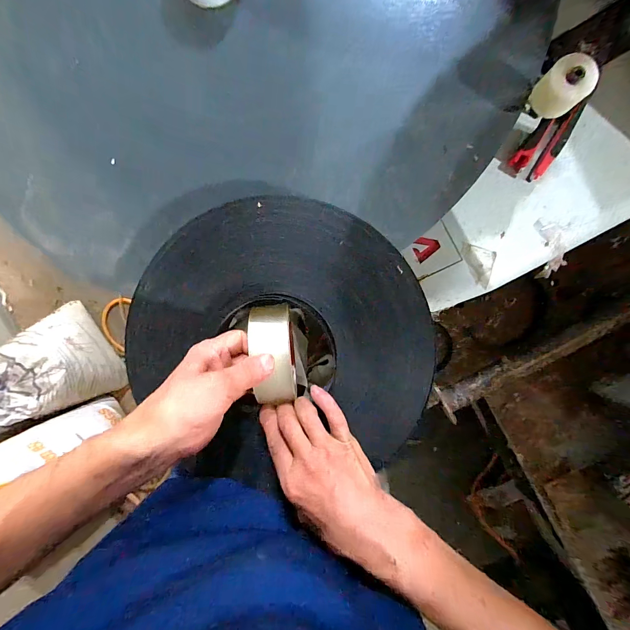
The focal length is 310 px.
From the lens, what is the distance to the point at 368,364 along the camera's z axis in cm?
33.7

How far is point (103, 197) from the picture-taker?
1.237ft

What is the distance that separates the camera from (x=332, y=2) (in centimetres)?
33.1

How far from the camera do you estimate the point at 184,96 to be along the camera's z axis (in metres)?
0.364

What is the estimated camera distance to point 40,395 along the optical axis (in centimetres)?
113.8

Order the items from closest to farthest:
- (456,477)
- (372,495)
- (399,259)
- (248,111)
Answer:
(372,495)
(399,259)
(248,111)
(456,477)

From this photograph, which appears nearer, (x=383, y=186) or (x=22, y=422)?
(x=383, y=186)

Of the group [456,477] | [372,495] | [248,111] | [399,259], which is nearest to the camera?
[372,495]

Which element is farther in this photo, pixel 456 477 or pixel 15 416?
pixel 456 477

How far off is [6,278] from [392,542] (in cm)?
187.7

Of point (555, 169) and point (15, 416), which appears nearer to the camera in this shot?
point (555, 169)

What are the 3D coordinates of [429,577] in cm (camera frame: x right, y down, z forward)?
(9.1, 20.7, 24.9)

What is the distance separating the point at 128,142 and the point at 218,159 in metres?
0.109

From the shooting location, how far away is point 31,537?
230 mm

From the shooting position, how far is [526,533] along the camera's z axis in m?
1.108

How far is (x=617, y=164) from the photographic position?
366 mm

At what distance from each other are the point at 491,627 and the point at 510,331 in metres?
0.530

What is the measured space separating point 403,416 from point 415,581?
0.132 meters

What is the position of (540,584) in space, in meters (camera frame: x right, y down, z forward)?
(0.771, 0.921, 1.077)

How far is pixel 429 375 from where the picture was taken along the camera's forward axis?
326mm

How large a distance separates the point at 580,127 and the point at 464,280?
0.213 metres

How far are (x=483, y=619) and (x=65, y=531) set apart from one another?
32.5 cm

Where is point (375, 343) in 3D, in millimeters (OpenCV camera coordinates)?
(65, 31, 336)
